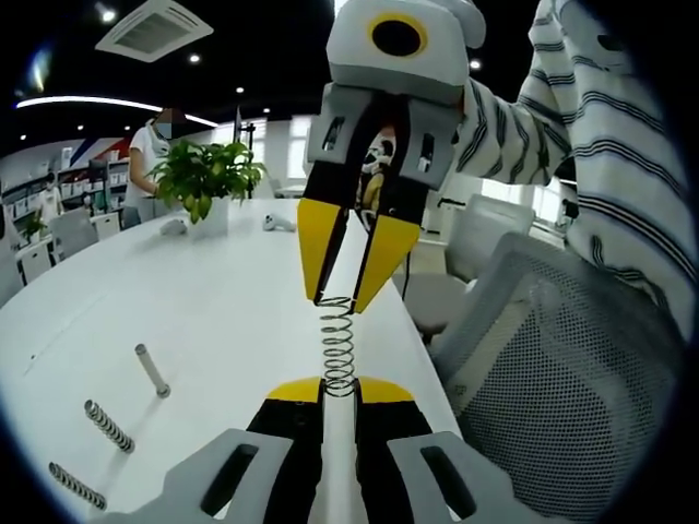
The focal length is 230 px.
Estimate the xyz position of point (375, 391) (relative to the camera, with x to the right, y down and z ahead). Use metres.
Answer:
(0.013, 0.050, 0.088)

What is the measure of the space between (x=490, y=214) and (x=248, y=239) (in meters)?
1.185

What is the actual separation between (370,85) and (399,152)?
0.046 meters

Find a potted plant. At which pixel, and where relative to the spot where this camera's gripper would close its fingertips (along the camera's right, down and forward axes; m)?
(202,176), offset (-0.414, -0.337, 0.426)

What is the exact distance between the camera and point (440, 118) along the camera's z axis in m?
0.102

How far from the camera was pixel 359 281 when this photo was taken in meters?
0.103

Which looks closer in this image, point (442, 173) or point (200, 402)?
point (442, 173)

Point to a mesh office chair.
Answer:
(546,372)

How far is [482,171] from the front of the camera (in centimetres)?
20.8

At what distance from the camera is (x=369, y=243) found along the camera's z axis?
10.3 centimetres

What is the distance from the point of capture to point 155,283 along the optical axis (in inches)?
13.58

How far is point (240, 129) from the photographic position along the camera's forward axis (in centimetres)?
164.8

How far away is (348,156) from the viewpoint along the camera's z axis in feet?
0.352

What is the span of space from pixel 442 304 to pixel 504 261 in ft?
2.737

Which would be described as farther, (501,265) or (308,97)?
(308,97)

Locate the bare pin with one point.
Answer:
[151, 370]

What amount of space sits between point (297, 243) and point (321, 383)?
550 millimetres

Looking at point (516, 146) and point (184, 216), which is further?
point (184, 216)

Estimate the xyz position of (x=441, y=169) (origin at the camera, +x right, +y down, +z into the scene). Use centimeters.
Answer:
(4.9, -5.2, 10.1)

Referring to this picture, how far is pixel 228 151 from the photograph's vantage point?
0.564 m
